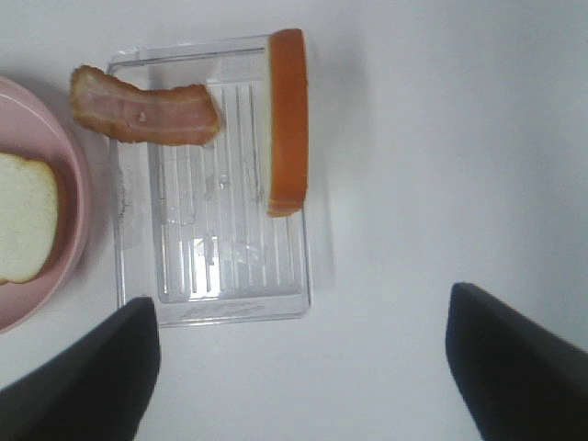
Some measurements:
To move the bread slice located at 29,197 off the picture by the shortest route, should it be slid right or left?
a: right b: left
b
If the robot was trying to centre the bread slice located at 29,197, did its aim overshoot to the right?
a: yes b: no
a
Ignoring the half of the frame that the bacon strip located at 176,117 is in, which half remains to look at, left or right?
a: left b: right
b
